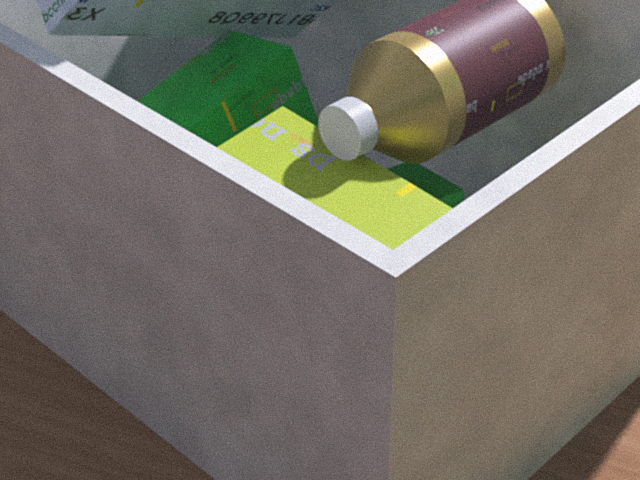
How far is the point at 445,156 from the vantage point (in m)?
0.885

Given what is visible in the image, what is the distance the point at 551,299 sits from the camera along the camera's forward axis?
0.619 metres

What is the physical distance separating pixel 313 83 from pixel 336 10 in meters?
0.074

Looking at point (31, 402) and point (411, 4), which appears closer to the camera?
point (31, 402)

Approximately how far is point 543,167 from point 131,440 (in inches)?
12.01

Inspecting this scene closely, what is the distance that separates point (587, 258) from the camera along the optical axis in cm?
62.9

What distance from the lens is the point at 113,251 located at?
663 millimetres

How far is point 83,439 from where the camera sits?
0.728 meters

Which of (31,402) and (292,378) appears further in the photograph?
(31,402)

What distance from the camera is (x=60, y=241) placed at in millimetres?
703

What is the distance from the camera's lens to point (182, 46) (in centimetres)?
91.9

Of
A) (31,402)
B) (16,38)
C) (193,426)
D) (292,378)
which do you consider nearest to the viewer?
(292,378)

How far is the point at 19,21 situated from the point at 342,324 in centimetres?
37.1

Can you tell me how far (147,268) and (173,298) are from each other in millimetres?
21

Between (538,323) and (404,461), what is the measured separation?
10.0cm

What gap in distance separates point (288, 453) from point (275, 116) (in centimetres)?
18.0

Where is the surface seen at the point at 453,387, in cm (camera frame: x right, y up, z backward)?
(6.1, -6.7, -58.1)

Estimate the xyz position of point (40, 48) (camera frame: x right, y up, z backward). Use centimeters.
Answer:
(-14.0, 9.6, -63.8)

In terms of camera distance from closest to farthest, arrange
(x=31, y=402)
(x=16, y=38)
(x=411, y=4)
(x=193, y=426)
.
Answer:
(x=16, y=38) → (x=193, y=426) → (x=31, y=402) → (x=411, y=4)

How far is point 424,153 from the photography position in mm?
670

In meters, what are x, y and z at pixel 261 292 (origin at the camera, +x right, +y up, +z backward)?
(-0.026, -0.024, -0.576)

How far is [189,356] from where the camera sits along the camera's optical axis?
0.657 meters
